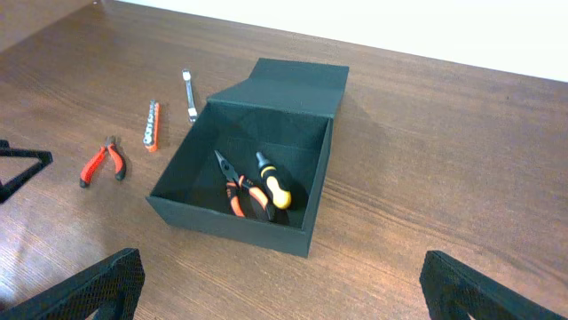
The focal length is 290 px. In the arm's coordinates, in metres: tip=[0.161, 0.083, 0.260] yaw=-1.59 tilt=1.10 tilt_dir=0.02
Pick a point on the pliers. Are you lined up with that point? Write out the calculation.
Pliers: at (237, 182)
Going straight down, the gripper lands: below the image
Gap right in the image ≈ -0.084 m
Gap up in the image ≈ 0.208 m
Image right, in the arm's axes = (cos(yaw), sin(yaw)) = (cos(-1.59), sin(-1.59)) = (-0.019, -1.000)
Image up, in the arm's axes = (-sin(yaw), cos(yaw)) = (1.000, -0.019)
Move = gap right × image right + gap up × image up = -0.084 × (-0.019, -1.000) + 0.208 × (1.000, -0.019) = (0.210, 0.080) m
New position = tip + move = (0.161, 0.083) + (0.210, 0.080) = (0.371, 0.163) m
Length of the move = √(0.210² + 0.080²) = 0.225 m
Lined up (within 0.02 m)? 0.225 ≥ 0.02, so no
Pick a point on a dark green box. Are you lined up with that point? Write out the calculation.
Dark green box: at (269, 116)
Going straight down, the gripper lands: below the image
Gap right in the image ≈ -0.035 m
Gap up in the image ≈ 0.295 m
Image right, in the arm's axes = (cos(yaw), sin(yaw)) = (cos(-1.59), sin(-1.59)) = (-0.019, -1.000)
Image up, in the arm's axes = (-sin(yaw), cos(yaw)) = (1.000, -0.019)
Move = gap right × image right + gap up × image up = -0.035 × (-0.019, -1.000) + 0.295 × (1.000, -0.019) = (0.296, 0.029) m
New position = tip + move = (0.161, 0.083) + (0.296, 0.029) = (0.457, 0.112) m
Length of the move = √(0.296² + 0.029²) = 0.297 m
Lined up (within 0.02 m)? 0.297 ≥ 0.02, so no
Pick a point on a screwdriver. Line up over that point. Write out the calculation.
Screwdriver: at (277, 188)
Going straight down, the gripper lands: below the image
Gap right in the image ≈ -0.023 m
Gap up in the image ≈ 0.188 m
Image right, in the arm's axes = (cos(yaw), sin(yaw)) = (cos(-1.59), sin(-1.59)) = (-0.019, -1.000)
Image up, in the arm's axes = (-sin(yaw), cos(yaw)) = (1.000, -0.019)
Move = gap right × image right + gap up × image up = -0.023 × (-0.019, -1.000) + 0.188 × (1.000, -0.019) = (0.188, 0.019) m
New position = tip + move = (0.161, 0.083) + (0.188, 0.019) = (0.349, 0.102) m
Length of the move = √(0.188² + 0.019²) = 0.189 m
Lined up before moving (within 0.02 m)? 0.189 ≥ 0.02, so no
